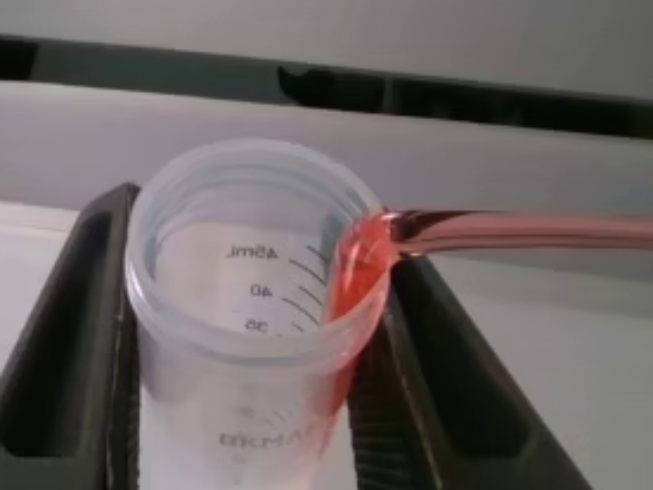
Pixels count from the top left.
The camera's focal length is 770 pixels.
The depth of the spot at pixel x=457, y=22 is 155.8 centimeters.
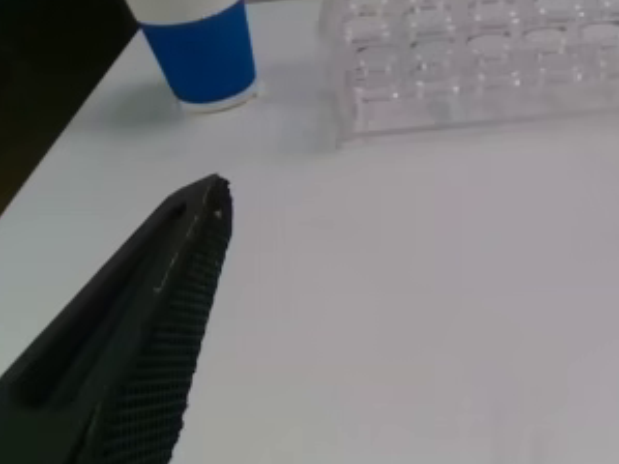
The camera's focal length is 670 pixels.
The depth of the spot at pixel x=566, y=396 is 25.3 centimeters.
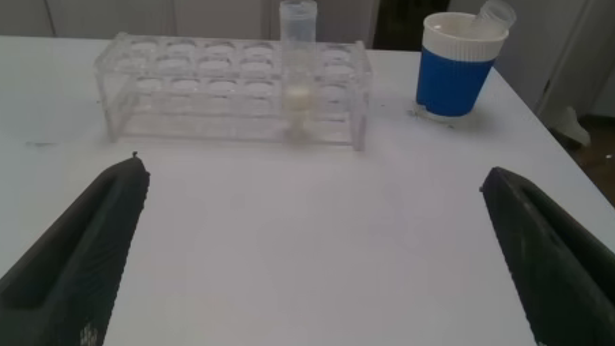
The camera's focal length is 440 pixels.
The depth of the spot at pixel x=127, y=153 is 39.1 centimeters.
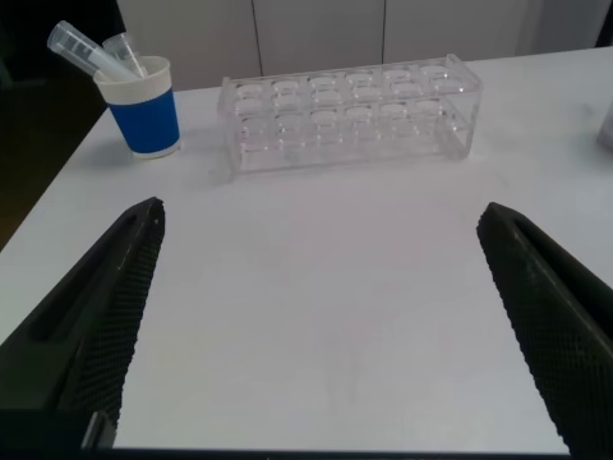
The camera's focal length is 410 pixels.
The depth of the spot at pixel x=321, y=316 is 28.1 centimeters.
